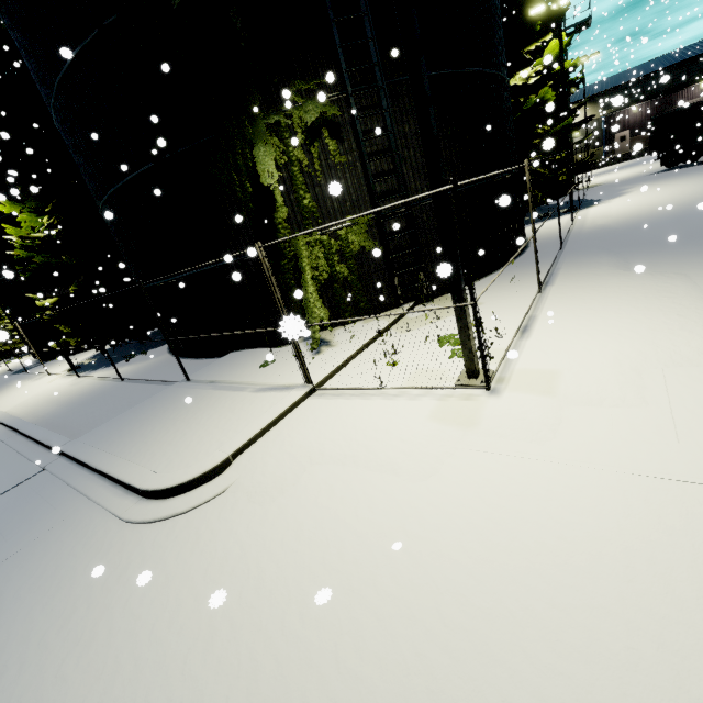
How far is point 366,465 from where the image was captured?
4863 millimetres

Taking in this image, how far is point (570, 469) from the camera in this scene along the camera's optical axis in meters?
3.86

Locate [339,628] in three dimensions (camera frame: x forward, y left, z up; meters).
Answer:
(3.03, 0.10, -2.39)

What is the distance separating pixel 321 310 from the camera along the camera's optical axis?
363 inches

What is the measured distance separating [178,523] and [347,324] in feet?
23.5

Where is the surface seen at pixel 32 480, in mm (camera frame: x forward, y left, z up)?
(7645, 6940, -2807)

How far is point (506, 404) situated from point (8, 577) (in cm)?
743

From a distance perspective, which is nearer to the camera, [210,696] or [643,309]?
[210,696]

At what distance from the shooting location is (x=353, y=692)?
260cm

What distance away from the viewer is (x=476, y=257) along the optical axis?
1170 centimetres

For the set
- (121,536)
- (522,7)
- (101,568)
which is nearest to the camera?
(101,568)

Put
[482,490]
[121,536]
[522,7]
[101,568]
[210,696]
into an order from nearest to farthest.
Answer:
[210,696], [101,568], [482,490], [121,536], [522,7]

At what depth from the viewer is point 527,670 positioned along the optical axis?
2.42m

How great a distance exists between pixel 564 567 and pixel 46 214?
23781 millimetres

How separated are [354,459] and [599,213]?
18.8m

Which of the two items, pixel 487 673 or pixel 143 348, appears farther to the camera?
pixel 143 348

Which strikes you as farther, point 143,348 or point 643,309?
point 143,348

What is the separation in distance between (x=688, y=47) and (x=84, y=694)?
74.2m

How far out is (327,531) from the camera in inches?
159

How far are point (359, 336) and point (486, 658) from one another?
7.44 m

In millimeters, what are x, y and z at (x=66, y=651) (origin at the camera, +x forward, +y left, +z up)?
(3568, 2894, -3050)

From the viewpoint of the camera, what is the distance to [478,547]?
3340 mm

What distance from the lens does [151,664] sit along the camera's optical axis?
3205 mm
